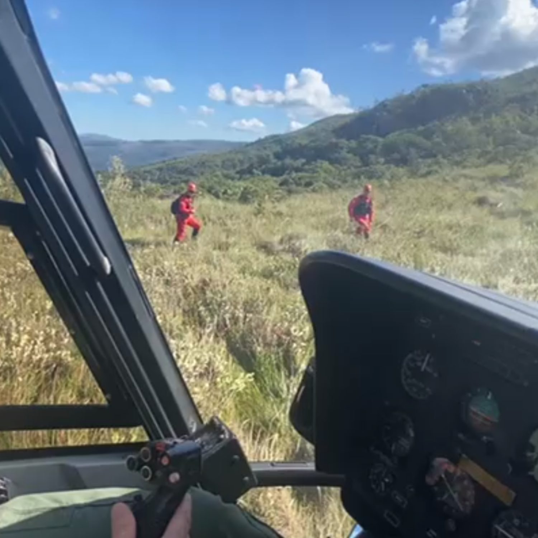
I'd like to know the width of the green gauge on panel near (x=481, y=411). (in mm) 66 mm wide.
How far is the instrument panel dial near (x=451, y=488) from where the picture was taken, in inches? About 61.1 in.
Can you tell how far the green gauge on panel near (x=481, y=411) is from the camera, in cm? 149.5 cm or so.
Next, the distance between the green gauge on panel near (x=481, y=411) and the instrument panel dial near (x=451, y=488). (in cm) My estimate is 13.0 cm.
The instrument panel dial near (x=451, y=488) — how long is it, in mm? About 91 mm.
